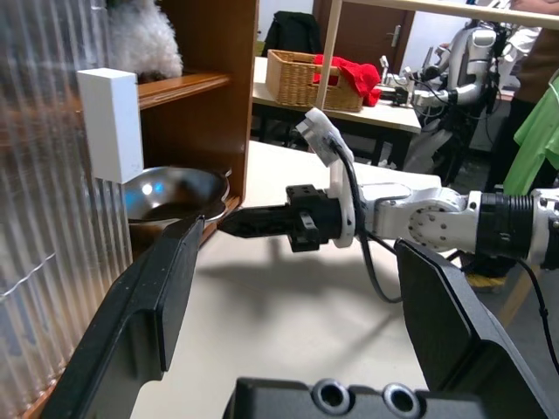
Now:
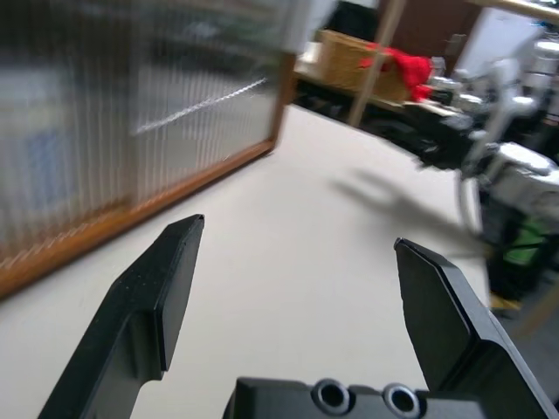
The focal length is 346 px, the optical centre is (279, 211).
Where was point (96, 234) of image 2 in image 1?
hidden
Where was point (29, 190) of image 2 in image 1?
out of view
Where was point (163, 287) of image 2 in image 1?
on the gripper
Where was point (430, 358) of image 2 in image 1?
on the gripper
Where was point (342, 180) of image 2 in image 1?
hidden
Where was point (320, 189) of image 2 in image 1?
hidden
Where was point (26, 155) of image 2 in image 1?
out of view
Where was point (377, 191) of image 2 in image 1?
hidden
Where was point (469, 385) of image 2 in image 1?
on the gripper
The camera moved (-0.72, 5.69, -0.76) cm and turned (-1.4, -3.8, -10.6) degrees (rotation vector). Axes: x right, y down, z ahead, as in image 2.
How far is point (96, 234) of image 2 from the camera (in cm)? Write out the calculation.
In image 1: hidden, so can't triangulate
Depth by eye: about 24.2 cm
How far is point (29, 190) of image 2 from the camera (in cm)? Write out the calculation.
In image 1: out of view, so can't triangulate
Depth by eye: about 18.6 cm
